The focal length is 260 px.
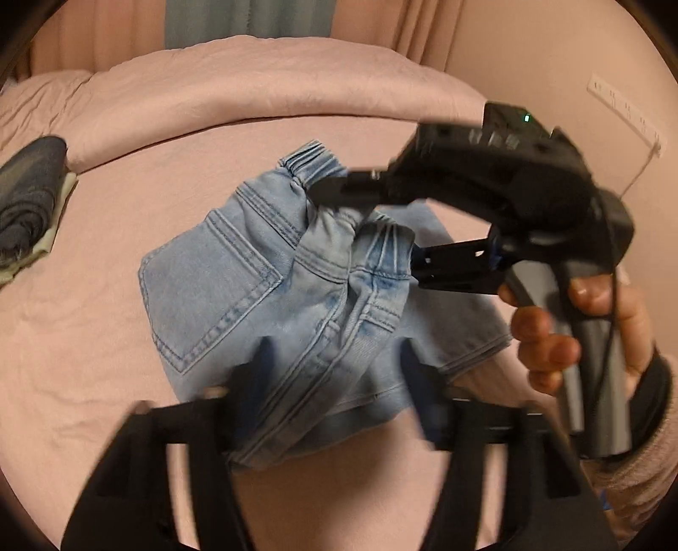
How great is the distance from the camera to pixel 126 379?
13.1 centimetres

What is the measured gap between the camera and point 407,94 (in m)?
0.410

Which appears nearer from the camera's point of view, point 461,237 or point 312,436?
point 312,436

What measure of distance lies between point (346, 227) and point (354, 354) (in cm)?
7.3

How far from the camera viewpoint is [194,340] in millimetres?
155

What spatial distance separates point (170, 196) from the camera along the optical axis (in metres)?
0.236

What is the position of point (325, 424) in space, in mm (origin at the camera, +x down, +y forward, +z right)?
(92, 145, -8)

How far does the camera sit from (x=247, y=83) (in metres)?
0.291

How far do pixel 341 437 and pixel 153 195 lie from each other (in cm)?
30.3

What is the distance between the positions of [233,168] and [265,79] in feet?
0.579

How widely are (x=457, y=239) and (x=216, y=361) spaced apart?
270 mm

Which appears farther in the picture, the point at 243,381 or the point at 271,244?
the point at 271,244

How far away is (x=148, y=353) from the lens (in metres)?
0.148

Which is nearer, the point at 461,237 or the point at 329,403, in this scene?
the point at 329,403

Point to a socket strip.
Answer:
[623, 110]

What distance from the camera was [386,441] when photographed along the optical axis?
15.3 cm

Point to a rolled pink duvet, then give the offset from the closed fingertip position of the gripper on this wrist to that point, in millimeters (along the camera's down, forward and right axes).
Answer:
[254, 85], offset (-322, 165, -126)

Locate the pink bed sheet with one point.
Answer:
(85, 381)

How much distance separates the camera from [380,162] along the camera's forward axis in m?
0.337

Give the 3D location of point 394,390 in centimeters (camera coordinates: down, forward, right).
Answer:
(7.7, 16.5, 3.8)
